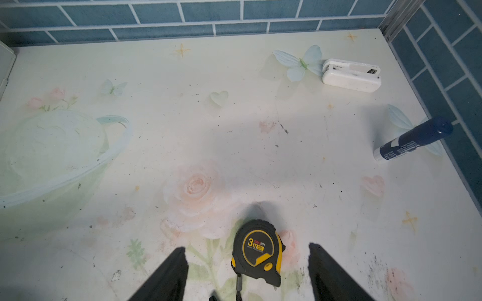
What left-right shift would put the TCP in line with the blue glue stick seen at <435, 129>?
0.23 metres to the right

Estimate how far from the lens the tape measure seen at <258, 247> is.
About 0.21 metres

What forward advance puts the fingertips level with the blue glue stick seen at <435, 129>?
About 0.14 metres

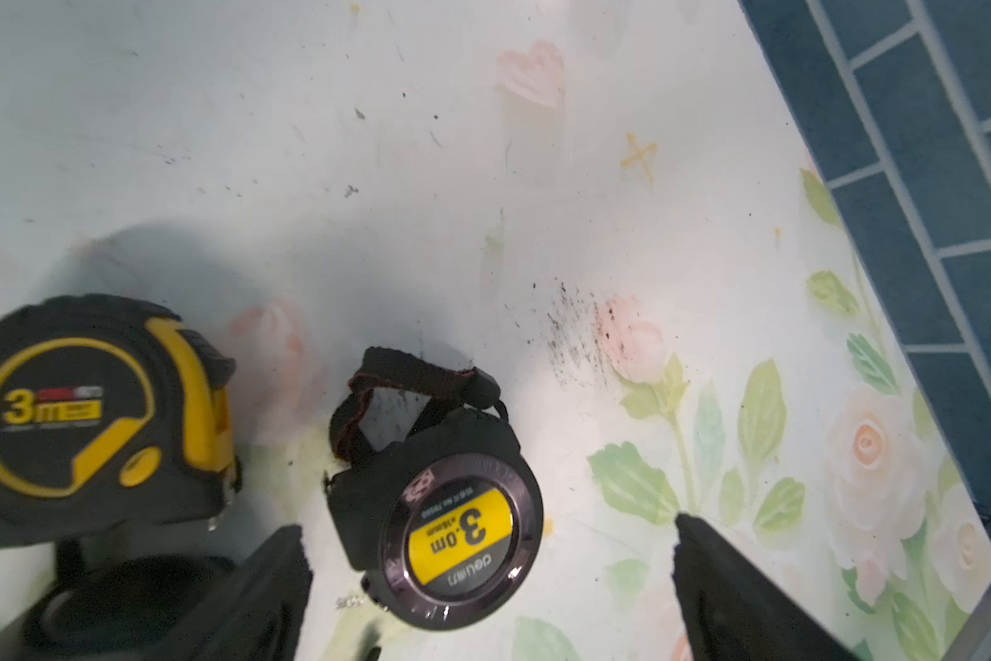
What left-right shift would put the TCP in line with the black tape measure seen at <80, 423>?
0.11 metres to the left

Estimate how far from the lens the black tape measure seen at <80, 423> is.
About 0.11 metres

